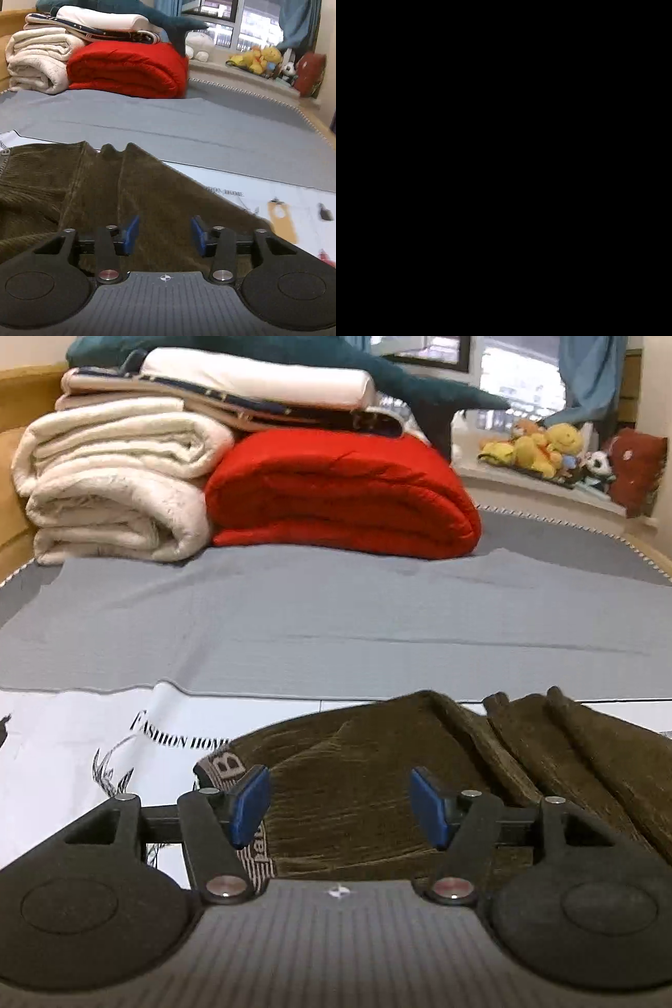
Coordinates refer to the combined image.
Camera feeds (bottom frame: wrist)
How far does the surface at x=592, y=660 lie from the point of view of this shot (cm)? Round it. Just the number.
54
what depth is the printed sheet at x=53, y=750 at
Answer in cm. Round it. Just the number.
37
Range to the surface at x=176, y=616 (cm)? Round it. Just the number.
59
